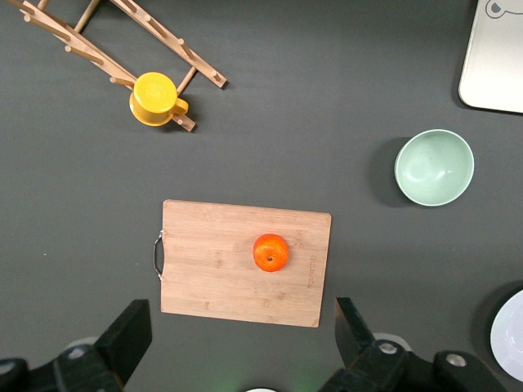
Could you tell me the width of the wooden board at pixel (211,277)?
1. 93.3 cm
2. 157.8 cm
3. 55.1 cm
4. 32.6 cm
4.
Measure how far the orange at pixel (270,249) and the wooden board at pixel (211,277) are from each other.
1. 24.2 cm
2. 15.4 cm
2.
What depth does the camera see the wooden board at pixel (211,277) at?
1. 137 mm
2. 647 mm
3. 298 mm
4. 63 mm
2.
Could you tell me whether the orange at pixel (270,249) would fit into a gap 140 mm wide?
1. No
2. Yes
2.
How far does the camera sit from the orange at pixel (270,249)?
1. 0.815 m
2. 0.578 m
2.
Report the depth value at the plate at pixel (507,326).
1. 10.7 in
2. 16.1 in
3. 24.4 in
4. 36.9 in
3.
